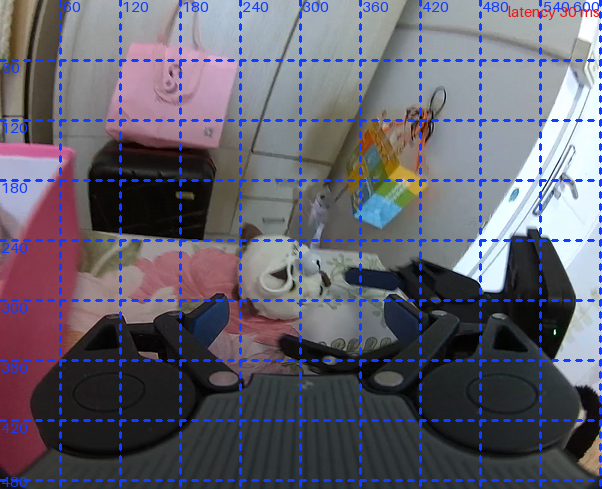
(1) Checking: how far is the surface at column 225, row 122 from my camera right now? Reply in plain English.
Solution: It's roughly 81.0 cm from the lens.
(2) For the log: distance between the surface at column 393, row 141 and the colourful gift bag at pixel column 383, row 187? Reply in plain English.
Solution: About 13.4 cm.
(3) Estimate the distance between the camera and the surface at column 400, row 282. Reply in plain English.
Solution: The camera is 22.8 cm from the surface at column 400, row 282.
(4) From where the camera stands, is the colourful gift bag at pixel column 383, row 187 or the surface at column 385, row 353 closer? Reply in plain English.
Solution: Closer: the surface at column 385, row 353
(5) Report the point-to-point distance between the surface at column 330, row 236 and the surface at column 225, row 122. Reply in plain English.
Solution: About 57.4 cm apart.
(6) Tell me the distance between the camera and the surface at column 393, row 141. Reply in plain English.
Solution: 68.2 cm, roughly.
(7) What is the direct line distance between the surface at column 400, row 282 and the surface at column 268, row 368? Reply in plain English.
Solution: Looks like 13.3 cm.
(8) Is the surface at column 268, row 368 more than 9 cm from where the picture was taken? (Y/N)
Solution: Y
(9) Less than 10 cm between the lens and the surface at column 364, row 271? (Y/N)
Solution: N
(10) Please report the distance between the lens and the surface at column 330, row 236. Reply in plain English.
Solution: I'd estimate 108.8 cm.
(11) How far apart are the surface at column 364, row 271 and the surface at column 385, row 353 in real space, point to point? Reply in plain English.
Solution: Looks like 10.5 cm.
